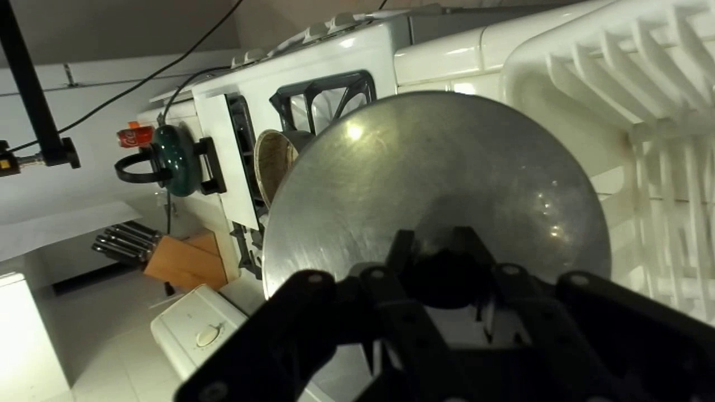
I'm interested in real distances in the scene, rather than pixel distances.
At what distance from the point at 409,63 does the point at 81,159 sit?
1703mm

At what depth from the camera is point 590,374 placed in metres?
0.074

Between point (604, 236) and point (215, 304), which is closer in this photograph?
point (604, 236)

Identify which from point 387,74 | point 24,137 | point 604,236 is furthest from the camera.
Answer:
point 24,137

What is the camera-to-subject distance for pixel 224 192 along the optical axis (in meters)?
1.038

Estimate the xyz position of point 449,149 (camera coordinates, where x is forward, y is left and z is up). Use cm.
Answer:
(16.3, -3.6, 2.1)

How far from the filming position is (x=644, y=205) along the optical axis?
306mm

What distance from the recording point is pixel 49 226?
46.77 inches

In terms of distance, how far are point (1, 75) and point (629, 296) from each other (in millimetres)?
2084

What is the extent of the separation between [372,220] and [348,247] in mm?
15

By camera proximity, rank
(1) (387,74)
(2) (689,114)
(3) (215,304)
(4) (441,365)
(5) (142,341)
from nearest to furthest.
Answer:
(4) (441,365) → (2) (689,114) → (1) (387,74) → (3) (215,304) → (5) (142,341)

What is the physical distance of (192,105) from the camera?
1119 mm

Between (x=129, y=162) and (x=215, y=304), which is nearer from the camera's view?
(x=215, y=304)

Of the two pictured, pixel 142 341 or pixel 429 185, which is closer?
pixel 429 185

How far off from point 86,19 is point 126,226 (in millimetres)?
1755

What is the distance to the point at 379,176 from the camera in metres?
0.166

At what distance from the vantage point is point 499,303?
11.1 centimetres

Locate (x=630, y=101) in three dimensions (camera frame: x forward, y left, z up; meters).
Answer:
(0.265, -0.175, 0.066)

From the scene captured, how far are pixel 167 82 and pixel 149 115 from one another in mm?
300

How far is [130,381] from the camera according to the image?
0.991 m

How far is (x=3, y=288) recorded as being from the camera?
89.5 centimetres

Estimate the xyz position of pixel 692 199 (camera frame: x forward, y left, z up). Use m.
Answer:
(0.281, -0.228, 0.003)

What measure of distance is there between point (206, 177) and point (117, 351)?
54.6 cm
